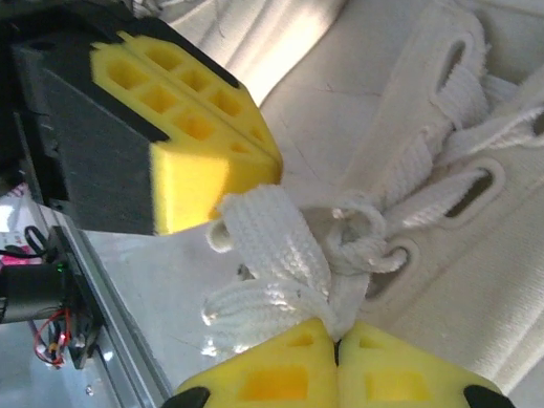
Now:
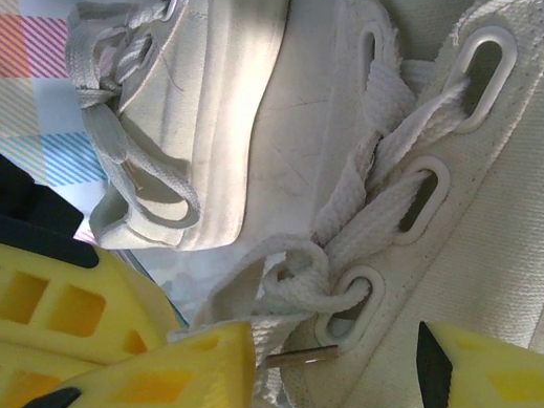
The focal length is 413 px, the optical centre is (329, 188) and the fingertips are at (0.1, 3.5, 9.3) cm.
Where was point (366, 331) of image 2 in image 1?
[394, 297]
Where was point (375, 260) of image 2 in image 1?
[419, 236]
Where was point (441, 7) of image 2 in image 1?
[533, 42]
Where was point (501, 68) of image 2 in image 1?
out of view
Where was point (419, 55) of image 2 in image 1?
[499, 74]
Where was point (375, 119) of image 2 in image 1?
[453, 112]
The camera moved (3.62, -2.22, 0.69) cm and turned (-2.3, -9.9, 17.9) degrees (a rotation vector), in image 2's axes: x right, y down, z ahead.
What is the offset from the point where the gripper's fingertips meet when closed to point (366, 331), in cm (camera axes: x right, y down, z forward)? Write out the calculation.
Same point in image 1: (394, 297)
Lens distortion: small
With the camera's turn undone = (394, 297) rotated by (2.3, 9.9, -17.9) degrees = (498, 247)
Disparity in x = 498 − 366 = 132 px
Pixels from centre = 498 − 329 = 169 px
Depth = (focal length × move right − pixels from centre × move ahead) ÷ disparity = (413 × 3.62 − 169 × 0.69) ÷ 132 = (1495.06 − 116.61) ÷ 132 = 1378.45 ÷ 132 = 10.4 cm
Right of the camera = (x − centre x) × depth ÷ focal length = (366 − 329) × 10.4 ÷ 413 = 0.9 cm
Down from the camera = (y − centre y) × depth ÷ focal length = (331 − 188) × 10.4 ÷ 413 = 3.6 cm
From the fingertips = (right, down, depth) − fingertips = (0.9, 3.6, 10.4) − (0.1, 3.5, 9.3) = (0.8, 0.1, 1.1) cm
Is that point where the fingertips would close? maybe
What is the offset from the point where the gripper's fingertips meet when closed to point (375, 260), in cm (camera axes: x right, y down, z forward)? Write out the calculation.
Same point in image 1: (419, 236)
Lens distortion: small
With the camera's turn undone = (419, 236) rotated by (2.3, 9.9, -17.9) degrees = (505, 179)
Disparity in x = 505 − 375 = 130 px
Pixels from centre = 505 − 329 = 176 px
Depth = (focal length × move right − pixels from centre × move ahead) ÷ disparity = (413 × 3.62 − 176 × 0.69) ÷ 130 = (1495.06 − 121.44) ÷ 130 = 1373.62 ÷ 130 = 10.6 cm
Right of the camera = (x − centre x) × depth ÷ focal length = (375 − 329) × 10.6 ÷ 413 = 1.2 cm
Down from the camera = (y − centre y) × depth ÷ focal length = (260 − 188) × 10.6 ÷ 413 = 1.8 cm
From the fingertips = (right, down, depth) − fingertips = (1.2, 1.8, 10.6) − (0.1, 3.5, 9.3) = (1.1, -1.7, 1.3) cm
Is that point where the fingertips would close? no
